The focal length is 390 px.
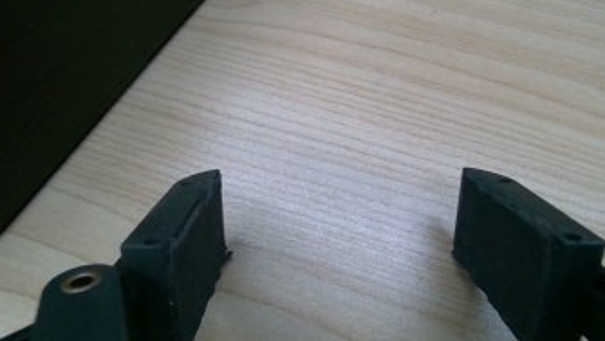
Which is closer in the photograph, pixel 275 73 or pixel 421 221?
pixel 421 221

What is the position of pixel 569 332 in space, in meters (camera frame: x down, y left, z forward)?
(0.027, -0.045, 0.065)

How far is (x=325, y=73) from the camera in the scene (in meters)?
0.14

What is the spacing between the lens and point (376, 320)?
3.79 inches

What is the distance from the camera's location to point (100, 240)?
0.11 meters

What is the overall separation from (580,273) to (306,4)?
0.438 feet

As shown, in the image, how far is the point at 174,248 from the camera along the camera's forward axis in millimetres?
62

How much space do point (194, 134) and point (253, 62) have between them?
0.04 m

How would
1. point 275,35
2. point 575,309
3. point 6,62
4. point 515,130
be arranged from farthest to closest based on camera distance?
point 275,35, point 515,130, point 6,62, point 575,309

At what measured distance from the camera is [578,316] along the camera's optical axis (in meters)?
0.06

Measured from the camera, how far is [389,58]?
14.1 cm

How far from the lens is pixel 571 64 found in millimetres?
139

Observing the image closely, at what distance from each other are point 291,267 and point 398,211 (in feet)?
0.11

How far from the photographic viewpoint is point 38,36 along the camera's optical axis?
97 mm

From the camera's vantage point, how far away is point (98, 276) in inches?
2.38

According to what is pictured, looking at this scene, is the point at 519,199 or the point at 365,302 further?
the point at 365,302

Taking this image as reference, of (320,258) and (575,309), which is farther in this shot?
(320,258)

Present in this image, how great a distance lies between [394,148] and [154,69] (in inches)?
3.46

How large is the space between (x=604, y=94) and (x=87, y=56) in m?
0.17

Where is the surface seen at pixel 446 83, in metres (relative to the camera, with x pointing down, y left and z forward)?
(-0.030, -0.050, 0.135)

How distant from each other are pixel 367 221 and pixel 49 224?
89 mm

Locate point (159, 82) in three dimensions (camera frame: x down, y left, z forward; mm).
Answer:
(-31, 49, 136)

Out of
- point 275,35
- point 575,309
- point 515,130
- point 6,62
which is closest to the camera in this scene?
point 575,309
